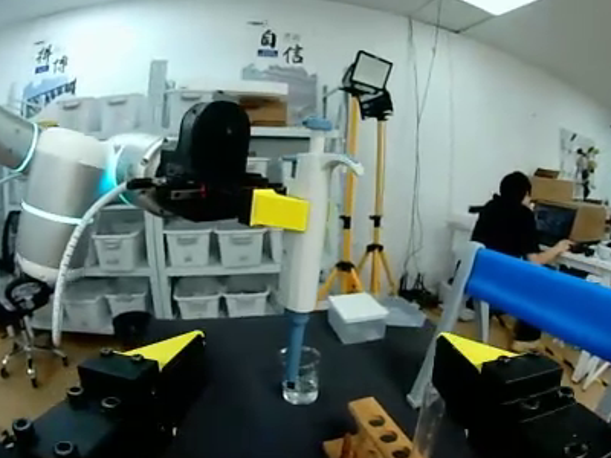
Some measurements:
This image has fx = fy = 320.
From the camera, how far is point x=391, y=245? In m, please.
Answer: 2.714 m from the camera.
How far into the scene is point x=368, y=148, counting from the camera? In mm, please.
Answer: 2516 mm, roughly.
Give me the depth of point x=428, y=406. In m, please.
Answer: Roughly 0.217 m.
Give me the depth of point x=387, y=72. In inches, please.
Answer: Depth: 69.8 in.
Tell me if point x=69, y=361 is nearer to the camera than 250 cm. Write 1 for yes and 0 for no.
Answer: 1
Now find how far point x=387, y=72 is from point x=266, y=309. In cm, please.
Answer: My estimate is 173.1 cm.
